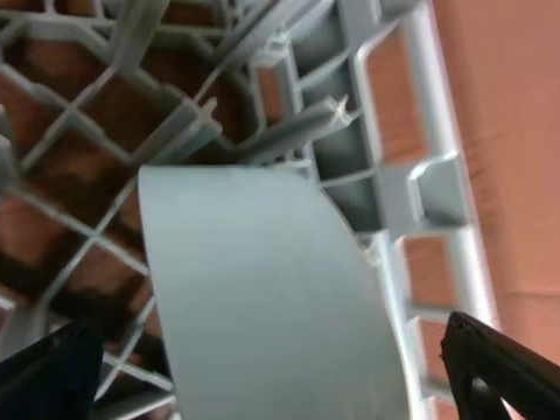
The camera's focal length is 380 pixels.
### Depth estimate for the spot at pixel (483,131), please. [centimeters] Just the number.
35

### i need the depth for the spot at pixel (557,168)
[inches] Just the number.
12

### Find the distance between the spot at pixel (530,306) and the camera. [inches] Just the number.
13

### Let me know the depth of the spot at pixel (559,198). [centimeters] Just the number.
31

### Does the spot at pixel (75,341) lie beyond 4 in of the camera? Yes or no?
no

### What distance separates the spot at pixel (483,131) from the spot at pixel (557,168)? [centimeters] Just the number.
7

